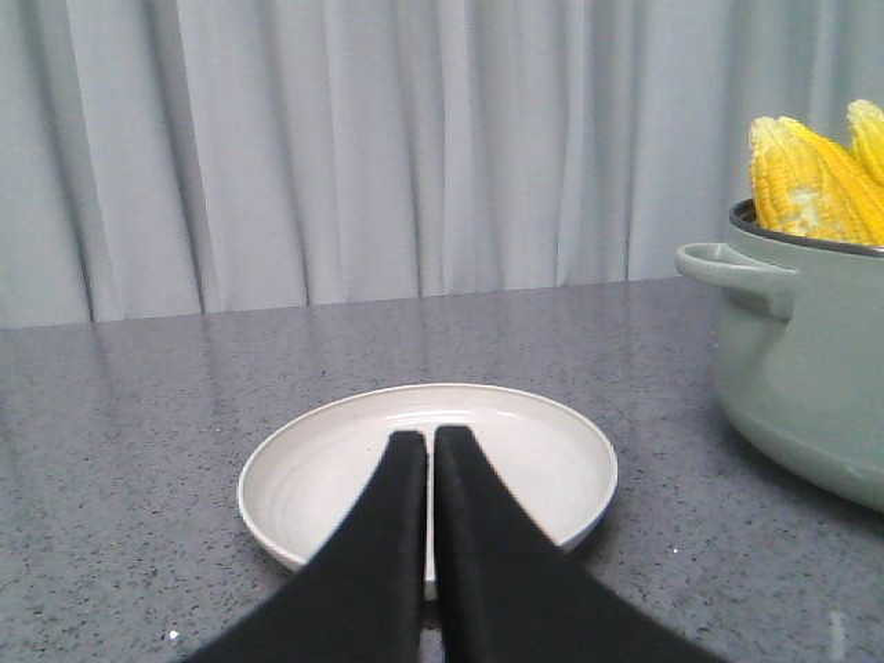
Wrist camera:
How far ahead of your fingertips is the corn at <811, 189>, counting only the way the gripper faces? 26.5 centimeters
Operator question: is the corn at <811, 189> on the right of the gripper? Yep
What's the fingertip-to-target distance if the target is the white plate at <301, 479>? 28.2 centimeters
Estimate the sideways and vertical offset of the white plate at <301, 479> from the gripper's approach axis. 6.4 centimeters to the left and 16.3 centimeters down
